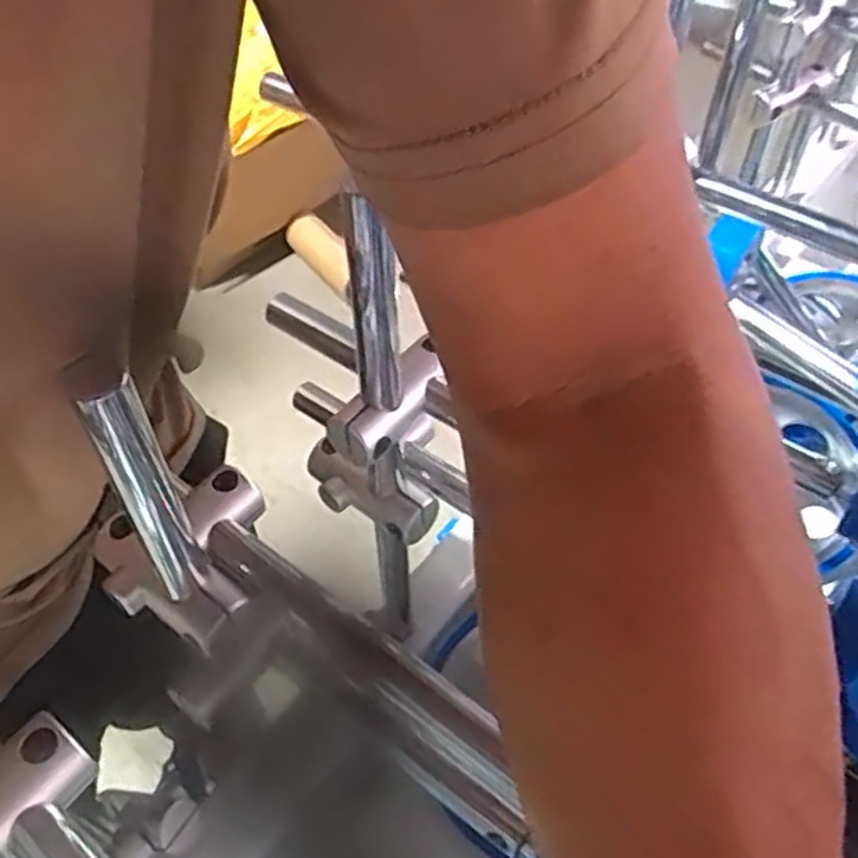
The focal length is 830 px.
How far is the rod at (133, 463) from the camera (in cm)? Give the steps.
Edges: (84, 356), (194, 593)
Actual size ≈ 10.5 cm
Size in pixels = √((194 − 84)² + (593 − 356)²) = 261 px
Depth = focal length × actual size ÷ size in pixels = 830 × 10.5 ÷ 261 = 33.4 cm
